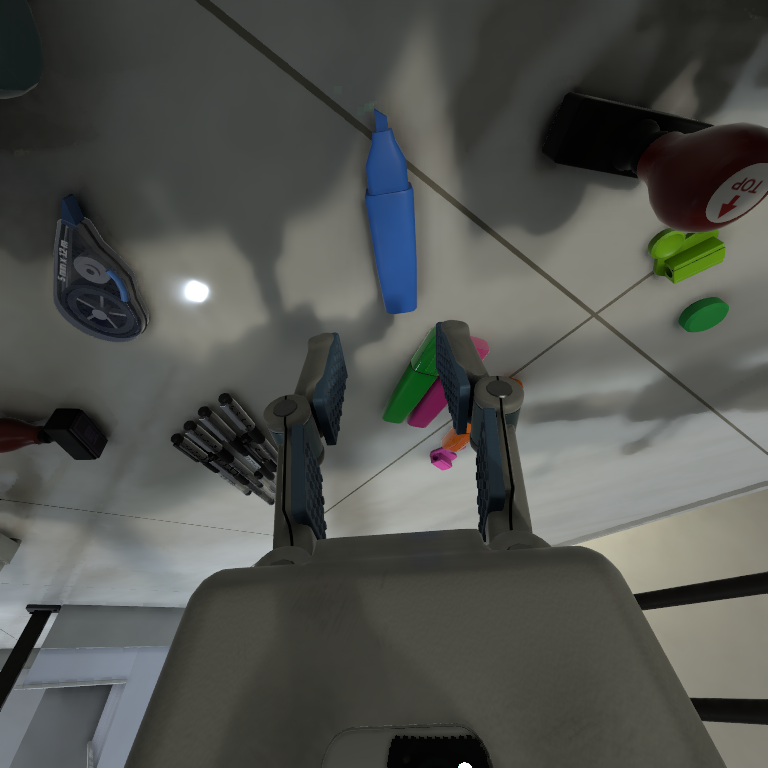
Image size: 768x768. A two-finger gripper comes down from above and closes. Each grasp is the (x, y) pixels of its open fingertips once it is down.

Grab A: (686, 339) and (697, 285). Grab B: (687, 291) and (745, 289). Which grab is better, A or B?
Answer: A

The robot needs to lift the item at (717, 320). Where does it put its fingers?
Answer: [[663, 334], [738, 286]]

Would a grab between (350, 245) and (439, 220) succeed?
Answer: Yes

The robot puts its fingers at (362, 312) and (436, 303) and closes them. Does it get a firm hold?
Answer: No

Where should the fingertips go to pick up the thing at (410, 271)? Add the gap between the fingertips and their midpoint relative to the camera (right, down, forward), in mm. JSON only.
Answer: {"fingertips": [[351, 233], [434, 219]], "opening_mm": 47, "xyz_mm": [5, -89, 183]}

